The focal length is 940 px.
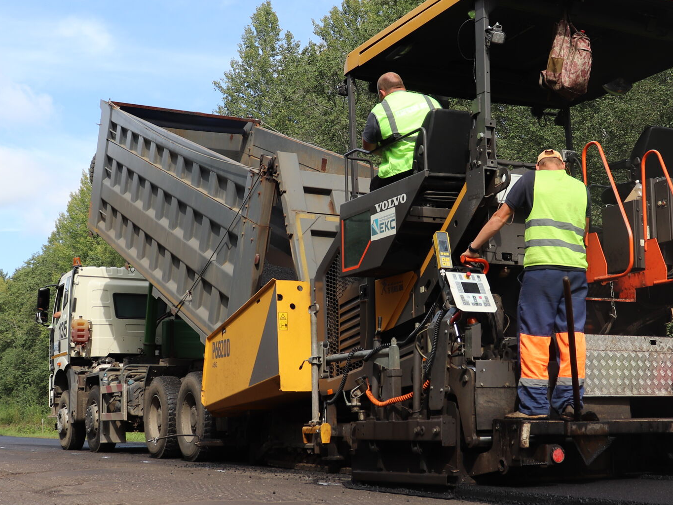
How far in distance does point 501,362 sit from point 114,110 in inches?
290

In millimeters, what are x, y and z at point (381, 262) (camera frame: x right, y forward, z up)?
(287, 5950, -63)

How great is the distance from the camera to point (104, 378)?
12335 millimetres

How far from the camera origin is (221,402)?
27.1ft

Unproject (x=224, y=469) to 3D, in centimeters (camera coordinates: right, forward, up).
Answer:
(-97, 826, -188)

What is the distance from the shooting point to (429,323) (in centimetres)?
550

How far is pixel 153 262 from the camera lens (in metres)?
10.3

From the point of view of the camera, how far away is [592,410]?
16.3 feet

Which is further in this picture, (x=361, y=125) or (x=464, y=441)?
(x=361, y=125)

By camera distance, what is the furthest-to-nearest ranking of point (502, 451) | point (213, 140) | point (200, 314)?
point (213, 140) > point (200, 314) > point (502, 451)

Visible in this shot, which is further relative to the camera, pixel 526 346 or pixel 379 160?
pixel 379 160

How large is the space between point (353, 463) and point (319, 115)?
24471 mm

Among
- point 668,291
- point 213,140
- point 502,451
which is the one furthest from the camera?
point 213,140

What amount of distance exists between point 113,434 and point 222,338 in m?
4.65

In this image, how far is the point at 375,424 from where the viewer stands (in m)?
5.81

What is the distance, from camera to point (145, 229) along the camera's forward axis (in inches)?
411

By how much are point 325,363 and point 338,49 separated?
28823mm

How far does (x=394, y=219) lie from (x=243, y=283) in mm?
2502

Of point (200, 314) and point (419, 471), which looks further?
point (200, 314)

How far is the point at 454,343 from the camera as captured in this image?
5.21m

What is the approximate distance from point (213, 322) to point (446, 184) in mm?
3717

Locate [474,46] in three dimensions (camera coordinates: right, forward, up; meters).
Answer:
(0.87, 5.92, 1.30)

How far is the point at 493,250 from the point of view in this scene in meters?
5.57
